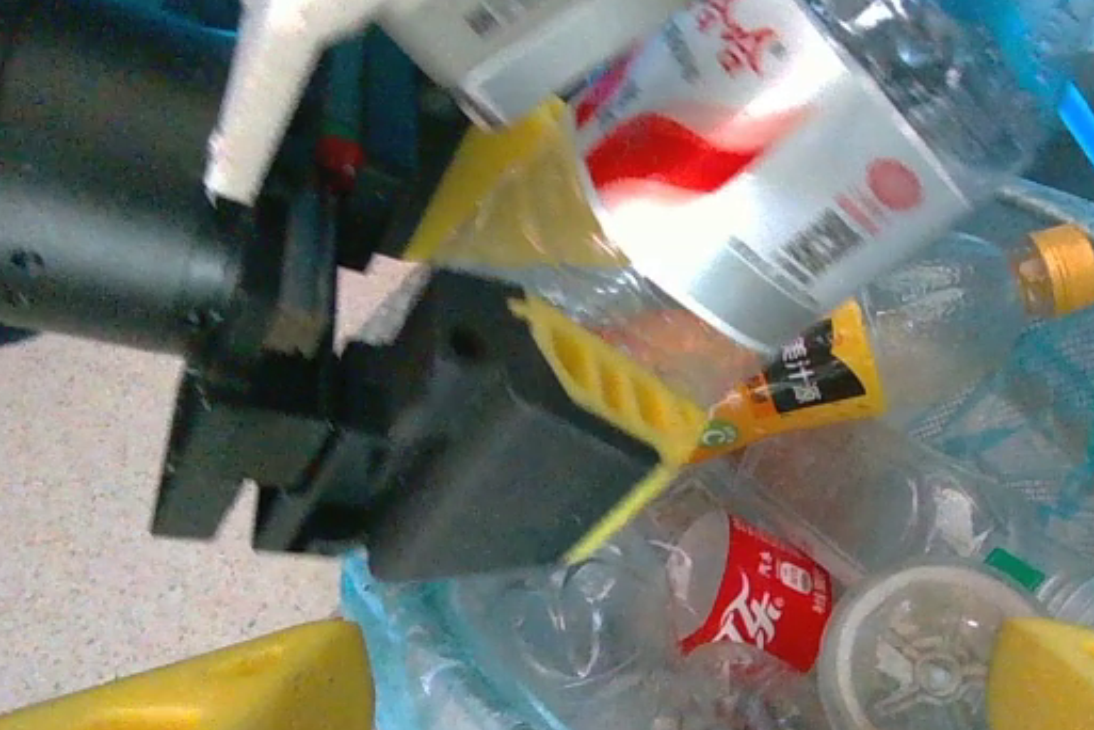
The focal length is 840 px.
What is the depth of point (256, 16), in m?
0.11
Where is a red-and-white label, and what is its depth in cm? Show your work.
Position in the image: (758, 178)
Edges: (633, 263), (857, 69)
Span in the image = sqrt((857 - 633)^2 + (263 - 69)^2) = 296 px
Physical span ≈ 5.0 cm
Distance = focal length * physical span / span in the image = 840 * 5.0 / 296 = 14.2 cm
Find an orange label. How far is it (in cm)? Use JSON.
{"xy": [819, 381], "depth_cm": 29.6}
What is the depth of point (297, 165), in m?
0.13
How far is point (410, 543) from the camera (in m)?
0.15
